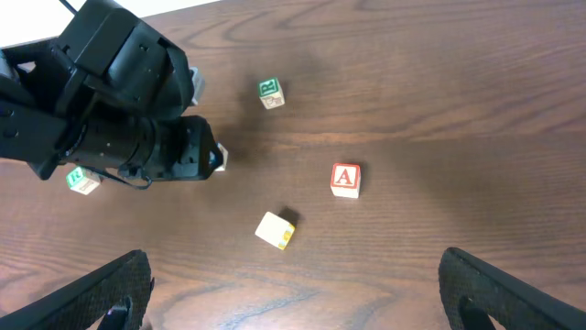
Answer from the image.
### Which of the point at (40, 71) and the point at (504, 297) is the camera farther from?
the point at (40, 71)

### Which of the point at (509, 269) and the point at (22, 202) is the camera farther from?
the point at (22, 202)

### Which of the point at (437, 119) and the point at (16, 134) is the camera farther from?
the point at (437, 119)

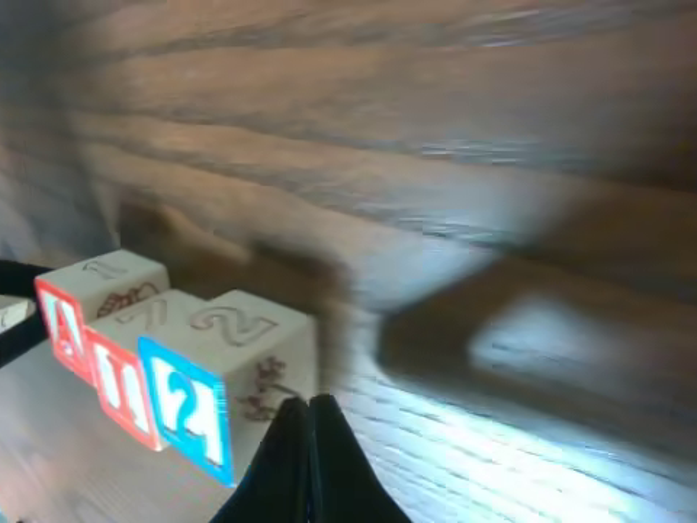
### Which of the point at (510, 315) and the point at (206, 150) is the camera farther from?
the point at (206, 150)

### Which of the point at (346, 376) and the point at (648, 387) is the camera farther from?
the point at (346, 376)

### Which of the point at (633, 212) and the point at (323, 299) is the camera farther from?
the point at (323, 299)

